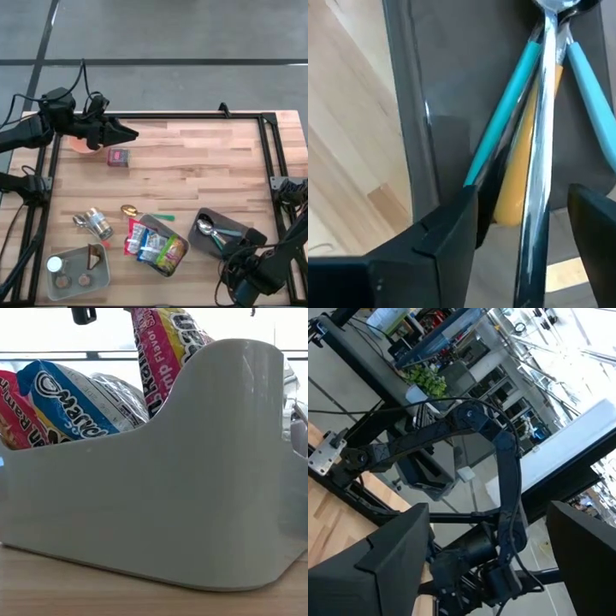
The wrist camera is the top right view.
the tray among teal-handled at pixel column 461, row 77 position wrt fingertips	0.035 m left, then 0.039 m up, then 0.072 m forward.
